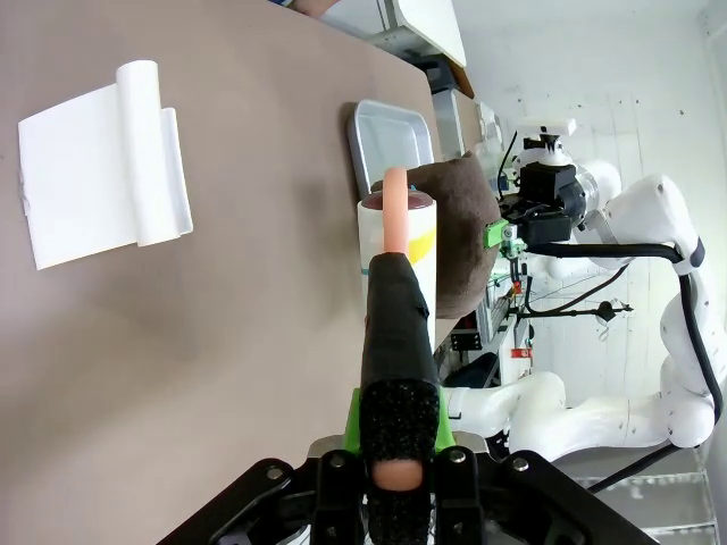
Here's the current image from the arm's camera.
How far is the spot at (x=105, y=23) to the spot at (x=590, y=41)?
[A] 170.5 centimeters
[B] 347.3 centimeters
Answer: B
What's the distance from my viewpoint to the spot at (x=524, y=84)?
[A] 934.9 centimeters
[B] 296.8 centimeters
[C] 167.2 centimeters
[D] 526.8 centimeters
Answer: B
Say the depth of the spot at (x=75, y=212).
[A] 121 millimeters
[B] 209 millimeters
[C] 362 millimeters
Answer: B
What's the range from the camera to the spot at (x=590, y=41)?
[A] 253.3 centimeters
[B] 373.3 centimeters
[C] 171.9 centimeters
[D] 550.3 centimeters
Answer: A
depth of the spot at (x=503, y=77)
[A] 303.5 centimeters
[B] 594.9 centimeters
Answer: A
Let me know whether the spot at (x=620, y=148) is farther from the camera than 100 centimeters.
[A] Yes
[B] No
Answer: A
